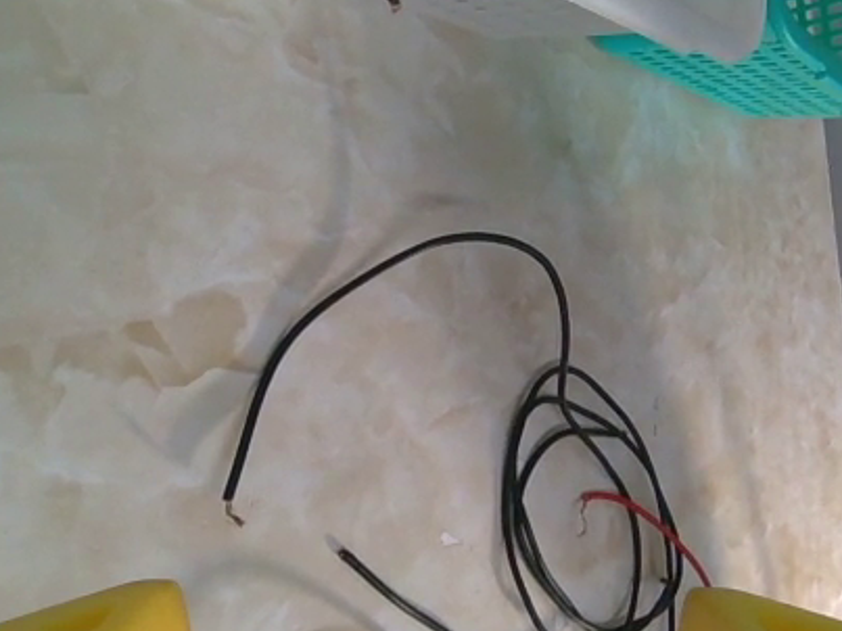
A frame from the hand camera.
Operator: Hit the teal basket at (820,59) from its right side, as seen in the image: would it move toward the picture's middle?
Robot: yes
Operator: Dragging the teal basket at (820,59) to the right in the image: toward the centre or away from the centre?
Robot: away from the centre
